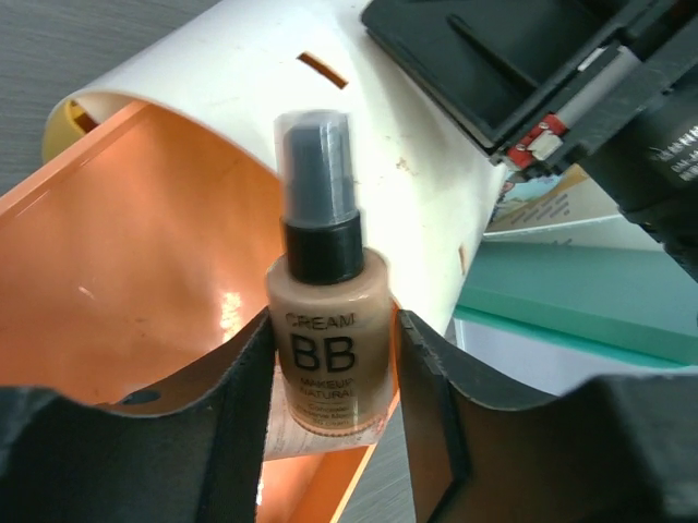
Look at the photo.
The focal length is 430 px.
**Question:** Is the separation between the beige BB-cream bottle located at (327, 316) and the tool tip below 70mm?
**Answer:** yes

